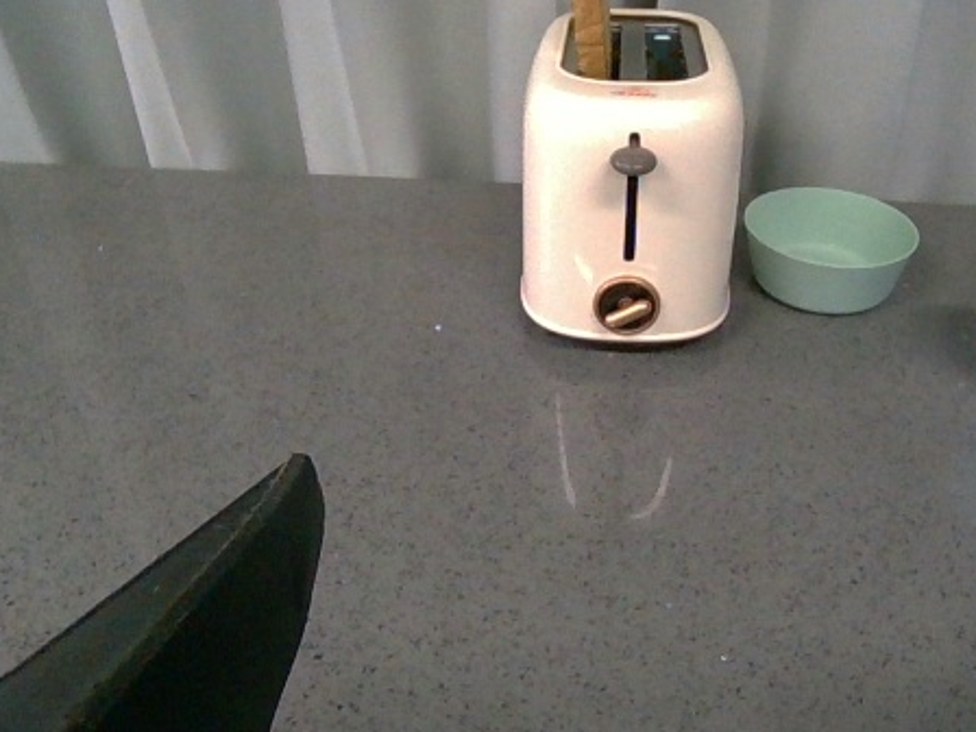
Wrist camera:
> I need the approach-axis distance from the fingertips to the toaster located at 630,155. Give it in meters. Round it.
0.36 meters
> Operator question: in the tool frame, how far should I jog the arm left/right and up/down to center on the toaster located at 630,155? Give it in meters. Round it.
right by 0.02 meters, down by 0.09 meters
